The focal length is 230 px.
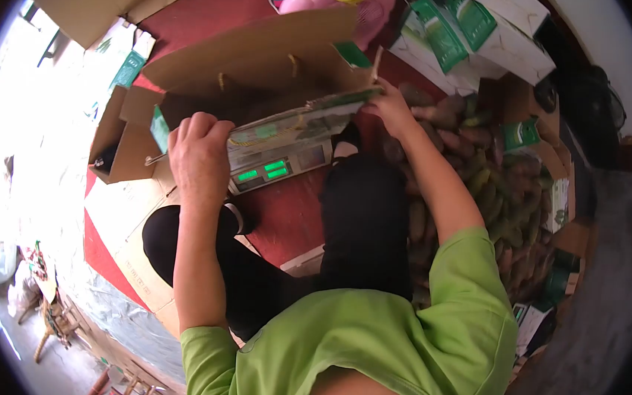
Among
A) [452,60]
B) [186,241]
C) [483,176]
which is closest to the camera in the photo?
[186,241]

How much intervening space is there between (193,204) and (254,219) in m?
0.489

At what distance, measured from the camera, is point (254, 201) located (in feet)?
2.321

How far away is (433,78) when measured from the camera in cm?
67.6

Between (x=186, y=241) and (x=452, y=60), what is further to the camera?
(x=452, y=60)

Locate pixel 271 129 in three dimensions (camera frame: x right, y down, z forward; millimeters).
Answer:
(-82, -123, 400)

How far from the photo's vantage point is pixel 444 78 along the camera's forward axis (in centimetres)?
66.0

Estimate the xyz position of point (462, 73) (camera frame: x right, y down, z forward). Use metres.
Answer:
(0.485, -0.405, 0.556)

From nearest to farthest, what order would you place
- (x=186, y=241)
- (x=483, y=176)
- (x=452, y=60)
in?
(x=186, y=241) < (x=452, y=60) < (x=483, y=176)

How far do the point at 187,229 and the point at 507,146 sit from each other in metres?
1.050

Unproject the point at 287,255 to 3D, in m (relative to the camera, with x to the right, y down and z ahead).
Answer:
(-0.094, 0.193, 0.745)

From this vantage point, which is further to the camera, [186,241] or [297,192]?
[297,192]

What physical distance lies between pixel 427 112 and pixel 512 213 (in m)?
0.478

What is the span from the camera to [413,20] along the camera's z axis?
54.2cm

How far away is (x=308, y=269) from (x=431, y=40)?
0.777 metres

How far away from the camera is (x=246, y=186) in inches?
26.52

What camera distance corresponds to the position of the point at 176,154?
22.4 centimetres

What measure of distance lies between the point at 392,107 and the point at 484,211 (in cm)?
54.8

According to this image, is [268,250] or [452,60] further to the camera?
[268,250]

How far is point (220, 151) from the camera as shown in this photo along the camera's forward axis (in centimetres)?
23.2

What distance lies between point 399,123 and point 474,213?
19.1cm

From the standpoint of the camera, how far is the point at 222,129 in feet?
0.770

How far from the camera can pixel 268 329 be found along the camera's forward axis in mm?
278
